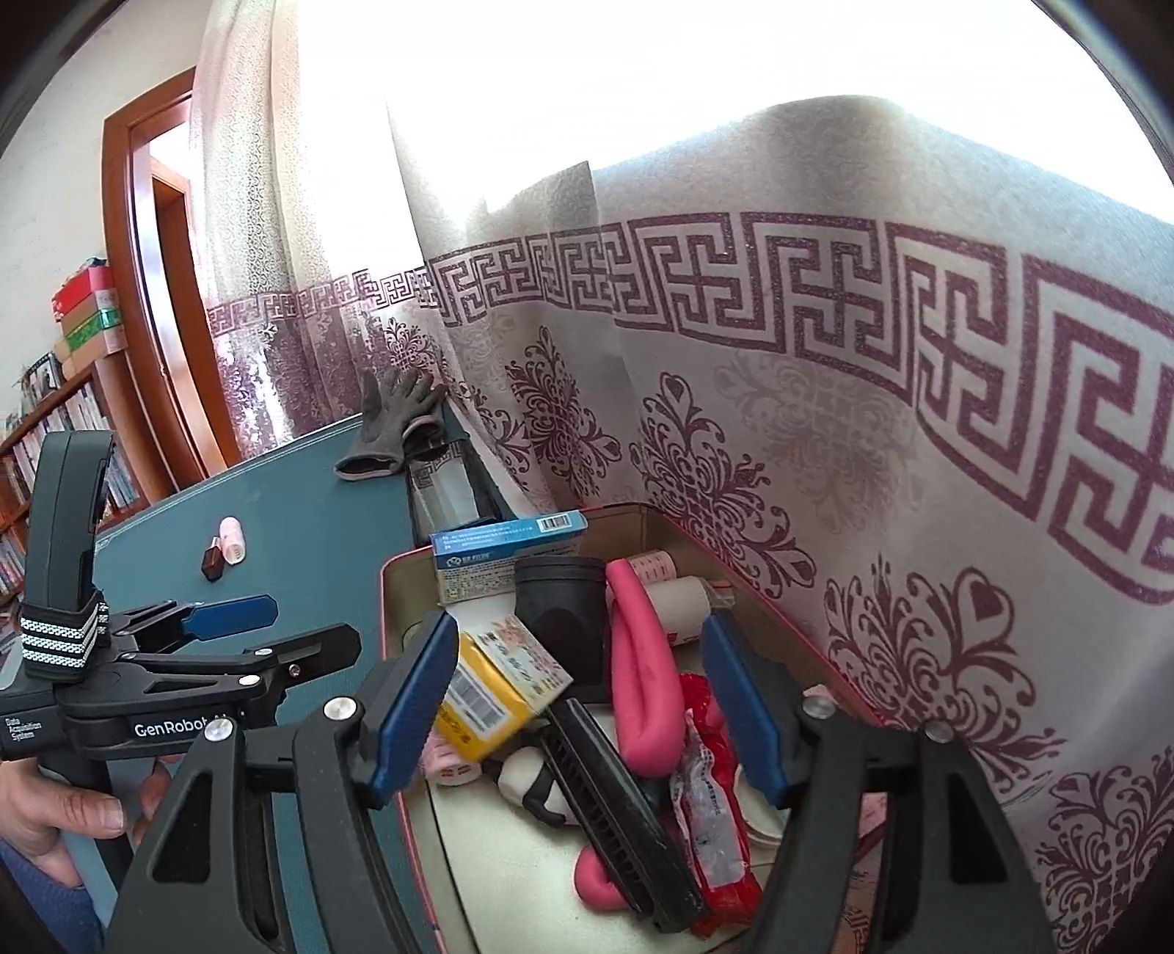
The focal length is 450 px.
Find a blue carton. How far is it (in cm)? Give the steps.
Location: (507, 547)
Edges: (435, 571), (568, 546)
Span in the image = sqrt((568 - 435)**2 + (571 - 546)**2) = 135 px
Physical span ~ 7.6 cm
Depth = focal length * physical span / span in the image = 450 * 7.6 / 135 = 25.3 cm
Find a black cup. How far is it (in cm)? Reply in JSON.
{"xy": [562, 610], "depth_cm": 21.5}
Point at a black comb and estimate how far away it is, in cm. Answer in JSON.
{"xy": [617, 800], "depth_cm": 13.1}
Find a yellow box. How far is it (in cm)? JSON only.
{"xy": [492, 683], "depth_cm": 16.4}
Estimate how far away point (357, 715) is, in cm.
7.0
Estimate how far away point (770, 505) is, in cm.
18.1
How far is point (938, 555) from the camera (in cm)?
8.8
